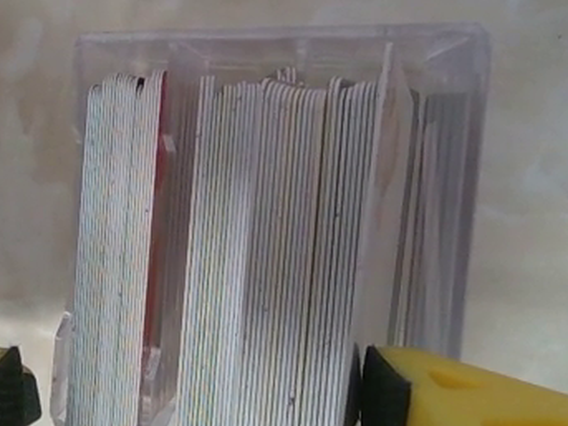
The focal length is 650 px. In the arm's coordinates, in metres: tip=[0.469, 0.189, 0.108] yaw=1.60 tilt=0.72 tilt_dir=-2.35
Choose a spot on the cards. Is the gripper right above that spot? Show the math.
Cards: pixel (255, 275)
Going straight down, the gripper lands at: (273, 335)
Offset right in the image: about -0.003 m
Offset up in the image: about 0.011 m
Image right, in the arm's axes = (cos(yaw), sin(yaw)) = (cos(1.60), sin(1.60)) = (-0.029, 1.000)
Image up, in the arm's axes = (-sin(yaw), cos(yaw)) = (-1.000, -0.029)
Move = offset right * image right + offset up * image up = -0.003 * (-0.029, 1.000) + 0.011 * (-1.000, -0.029) = (-0.011, -0.003) m
Target = tip + move = (0.469, 0.189) + (-0.011, -0.003) = (0.458, 0.186) m
Distance to move = sqrt((-0.011)^2 + (-0.003)^2) = 0.011 m
Lined up (within 0.02 m)? 0.011 < 0.02, so yes
